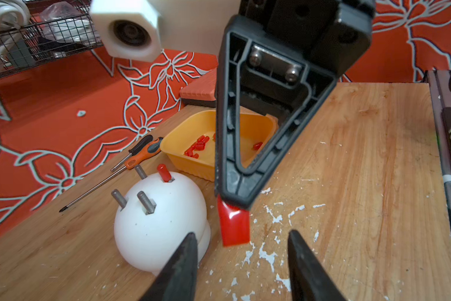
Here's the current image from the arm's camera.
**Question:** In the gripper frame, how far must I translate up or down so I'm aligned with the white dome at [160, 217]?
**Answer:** Down 9.8 centimeters

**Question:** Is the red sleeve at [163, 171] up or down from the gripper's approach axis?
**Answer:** Down

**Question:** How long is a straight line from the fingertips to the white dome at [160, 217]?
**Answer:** About 16.4 centimeters

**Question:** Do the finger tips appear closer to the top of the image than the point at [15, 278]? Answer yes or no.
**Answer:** Yes

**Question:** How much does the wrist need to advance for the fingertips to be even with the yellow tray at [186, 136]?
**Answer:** About 37.7 centimeters

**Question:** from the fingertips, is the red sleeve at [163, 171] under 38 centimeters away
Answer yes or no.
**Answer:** Yes

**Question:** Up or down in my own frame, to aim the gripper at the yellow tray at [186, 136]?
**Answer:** Down

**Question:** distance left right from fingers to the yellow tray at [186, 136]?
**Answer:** Left 13.6 centimeters

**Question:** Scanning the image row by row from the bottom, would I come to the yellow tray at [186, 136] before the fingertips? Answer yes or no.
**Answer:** No

